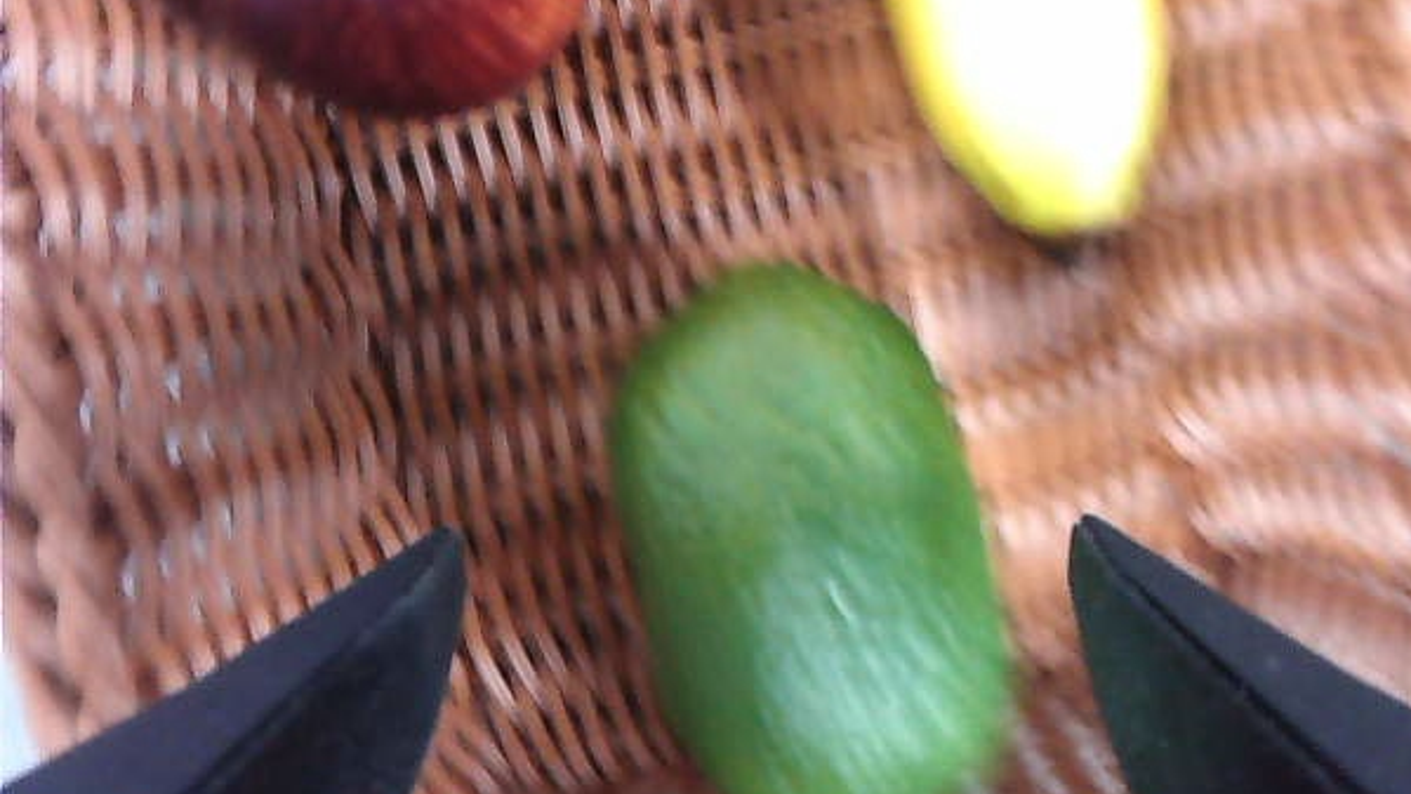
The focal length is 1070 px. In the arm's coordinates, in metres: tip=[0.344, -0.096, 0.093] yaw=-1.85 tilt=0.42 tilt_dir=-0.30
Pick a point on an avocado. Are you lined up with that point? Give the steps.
Avocado: pixel (797, 505)
Spot straight below the gripper: (779, 536)
Gap right in the image ≈ 0.003 m
Gap up in the image ≈ 0.004 m
Image right, in the arm's axes = (cos(yaw), sin(yaw)) = (cos(-1.85), sin(-1.85)) = (-0.276, -0.961)
Image up, in the arm's axes = (-sin(yaw), cos(yaw)) = (0.961, -0.276)
Move = gap right × image right + gap up × image up = 0.003 × (-0.276, -0.961) + 0.004 × (0.961, -0.276) = (0.003, -0.004) m
Target = tip + move = (0.344, -0.096) + (0.003, -0.004) = (0.347, -0.100) m
Length of the move = √(0.003² + (-0.004)²) = 0.005 m
Lined up (within 0.02 m)? 0.005 < 0.02, so yes
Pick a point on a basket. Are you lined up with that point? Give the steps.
Basket: pixel (312, 335)
Spot straight below the gripper: (779, 536)
Gap right in the image ≈ -0.074 m
Gap up in the image ≈ 0.027 m
Image right, in the arm's axes = (cos(yaw), sin(yaw)) = (cos(-1.85), sin(-1.85)) = (-0.276, -0.961)
Image up, in the arm's axes = (-sin(yaw), cos(yaw)) = (0.961, -0.276)
Move = gap right × image right + gap up × image up = -0.074 × (-0.276, -0.961) + 0.027 × (0.961, -0.276) = (0.046, 0.064) m
Target = tip + move = (0.344, -0.096) + (0.046, 0.064) = (0.390, -0.032) m
Length of the move = √(0.046² + 0.064²) = 0.079 m
Lined up (within 0.02 m)? 0.079 ≥ 0.02, so no
